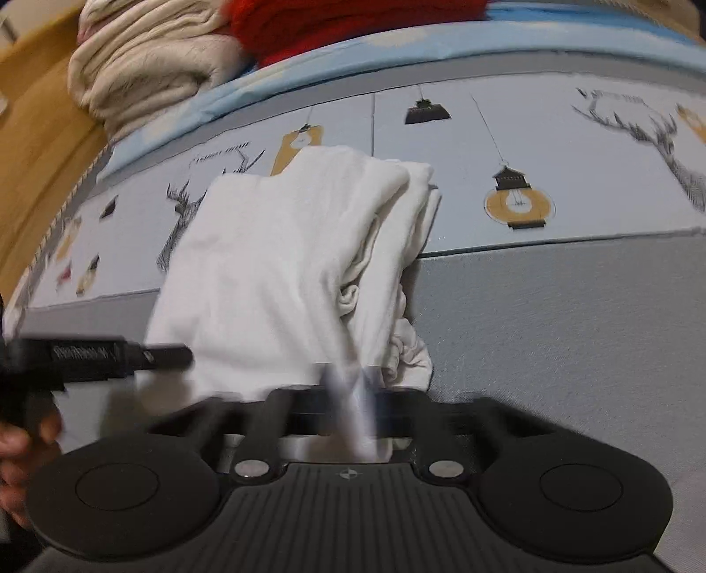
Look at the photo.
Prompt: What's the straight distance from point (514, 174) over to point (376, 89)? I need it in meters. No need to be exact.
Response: 0.28 m

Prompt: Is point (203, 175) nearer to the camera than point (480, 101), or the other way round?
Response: point (480, 101)

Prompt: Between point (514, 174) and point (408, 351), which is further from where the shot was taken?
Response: point (514, 174)

